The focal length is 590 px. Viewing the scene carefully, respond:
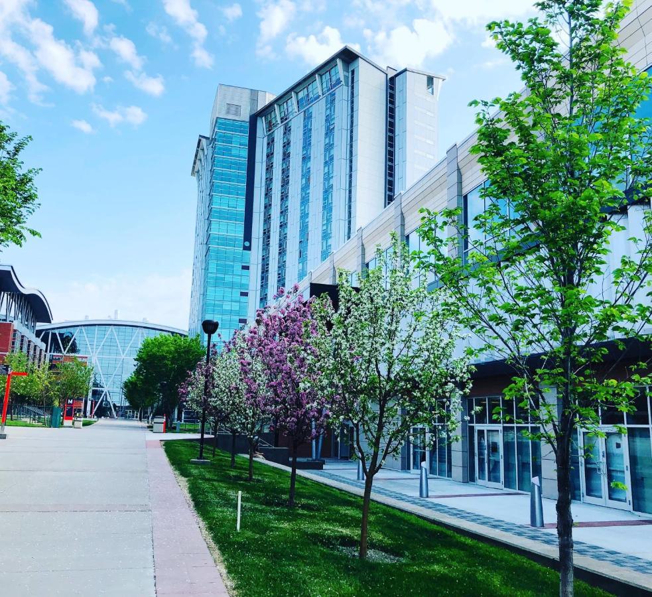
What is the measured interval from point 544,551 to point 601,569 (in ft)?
4.55

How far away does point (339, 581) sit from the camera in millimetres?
8461

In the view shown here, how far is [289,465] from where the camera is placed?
30.8 metres

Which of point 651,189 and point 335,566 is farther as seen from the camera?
point 335,566

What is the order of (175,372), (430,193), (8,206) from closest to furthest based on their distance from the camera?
(8,206) → (430,193) → (175,372)

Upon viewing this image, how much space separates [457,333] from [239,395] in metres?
12.1

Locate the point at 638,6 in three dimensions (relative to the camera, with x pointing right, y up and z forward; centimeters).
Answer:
(948, 887, 1781)

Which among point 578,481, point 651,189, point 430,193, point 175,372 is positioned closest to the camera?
point 651,189

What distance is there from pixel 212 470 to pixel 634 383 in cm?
1728

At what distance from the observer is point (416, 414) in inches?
402

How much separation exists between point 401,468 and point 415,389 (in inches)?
870

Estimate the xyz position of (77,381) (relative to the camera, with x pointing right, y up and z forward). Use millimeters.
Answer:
(-30463, -10222, 72062)

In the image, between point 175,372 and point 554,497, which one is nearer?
point 554,497

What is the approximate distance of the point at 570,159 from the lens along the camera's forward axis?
7621 mm

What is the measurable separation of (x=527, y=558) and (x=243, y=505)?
22.1 feet

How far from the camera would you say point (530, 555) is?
1087cm

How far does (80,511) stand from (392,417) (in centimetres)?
700

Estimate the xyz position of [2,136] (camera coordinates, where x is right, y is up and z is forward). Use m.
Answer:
(-9.05, 4.52, 16.44)

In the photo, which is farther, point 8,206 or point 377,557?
point 8,206

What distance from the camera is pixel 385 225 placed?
34.6 meters

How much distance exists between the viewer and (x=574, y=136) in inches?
271

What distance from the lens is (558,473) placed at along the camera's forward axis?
7547 mm

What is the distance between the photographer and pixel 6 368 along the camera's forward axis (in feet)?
120
